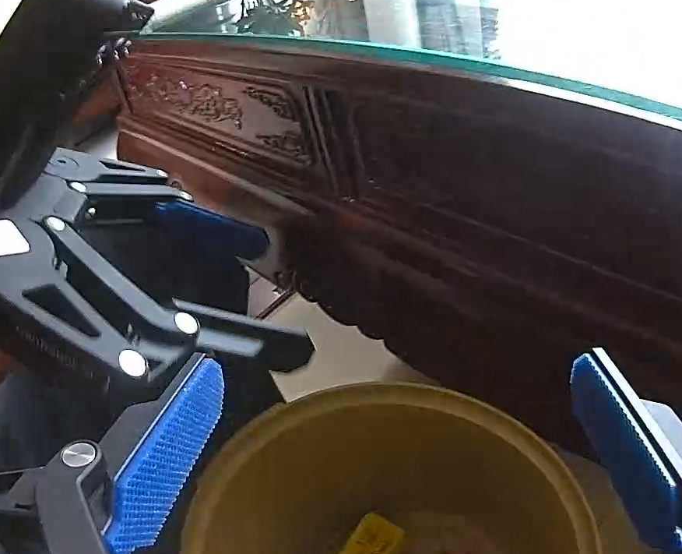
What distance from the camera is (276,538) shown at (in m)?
0.402

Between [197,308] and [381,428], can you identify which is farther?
[381,428]

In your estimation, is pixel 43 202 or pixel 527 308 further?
pixel 527 308

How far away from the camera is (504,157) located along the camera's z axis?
229 mm

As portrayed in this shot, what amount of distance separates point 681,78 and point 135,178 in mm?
255

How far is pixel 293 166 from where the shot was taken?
38.6cm

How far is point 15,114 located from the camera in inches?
4.18

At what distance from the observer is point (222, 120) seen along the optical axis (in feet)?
1.409

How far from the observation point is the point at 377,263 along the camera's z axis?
0.354 m

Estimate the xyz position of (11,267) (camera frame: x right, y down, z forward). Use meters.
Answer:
(-0.095, 0.000, 0.114)

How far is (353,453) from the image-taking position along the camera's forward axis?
41.4 centimetres

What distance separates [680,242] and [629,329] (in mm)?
66

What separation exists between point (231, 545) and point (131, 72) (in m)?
0.541

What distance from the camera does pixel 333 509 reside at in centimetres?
46.5

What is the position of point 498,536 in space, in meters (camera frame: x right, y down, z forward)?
(0.157, 0.281, 0.436)

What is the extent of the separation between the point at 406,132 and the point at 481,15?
8.5 cm

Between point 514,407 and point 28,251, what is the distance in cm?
30.9

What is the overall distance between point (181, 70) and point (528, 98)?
0.368m

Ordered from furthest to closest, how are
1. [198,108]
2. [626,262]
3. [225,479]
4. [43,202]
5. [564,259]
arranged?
1. [198,108]
2. [225,479]
3. [564,259]
4. [626,262]
5. [43,202]

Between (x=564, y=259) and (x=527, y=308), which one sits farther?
(x=527, y=308)

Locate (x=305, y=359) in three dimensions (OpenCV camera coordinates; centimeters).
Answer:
(-1.3, 3.0, 17.1)

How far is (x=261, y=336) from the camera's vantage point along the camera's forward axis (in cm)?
15.9

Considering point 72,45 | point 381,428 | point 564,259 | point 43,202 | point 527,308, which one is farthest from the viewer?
point 381,428
